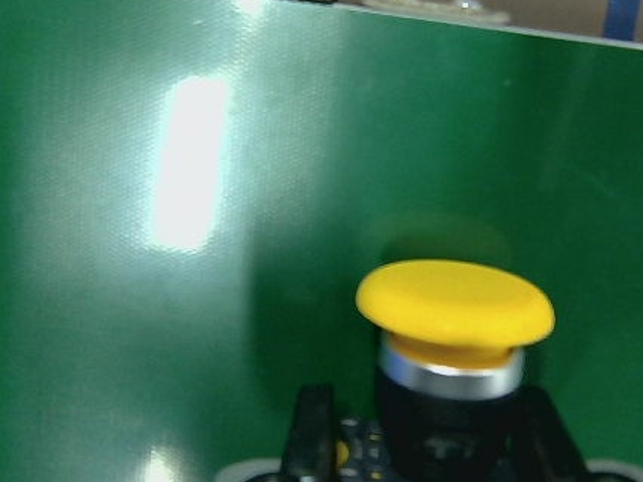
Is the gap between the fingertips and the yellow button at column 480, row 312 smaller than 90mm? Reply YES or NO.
YES.

